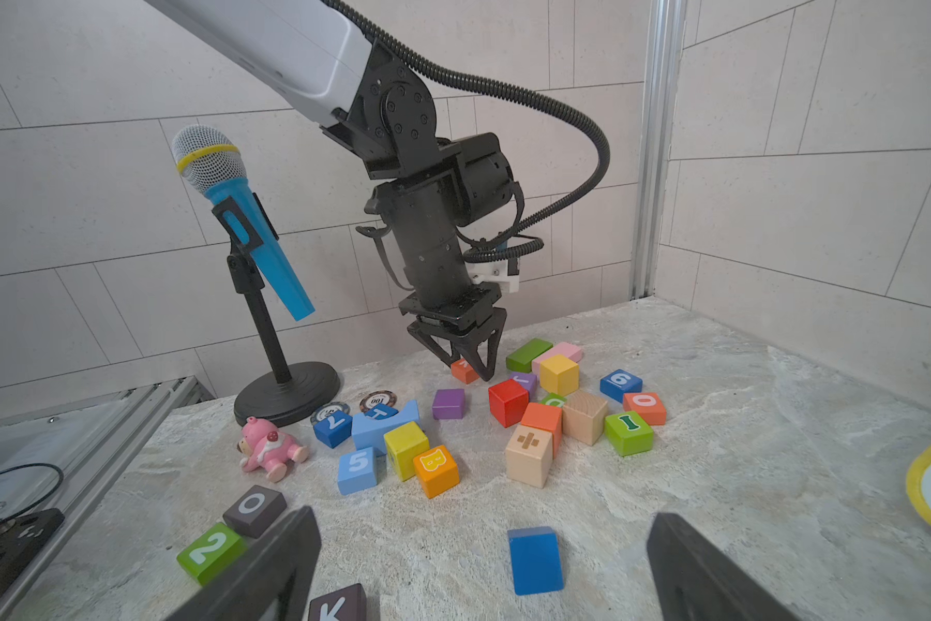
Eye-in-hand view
The gripper stays where it is. In which sideways direction in the picture should the toy microphone located at 208,158 be moved to line up with it?
Right.
In screen terms, is the toy microphone located at 208,158 up or down from the blue block located at 536,563?
Up.
Taking the toy microphone located at 208,158 as reference, does the blue block located at 536,563 lie to the right or left of it in the picture?
Right.
Would a 400 mm advance of the gripper leave its fingertips short of the spot where they're even with the toy microphone located at 208,158?
No.
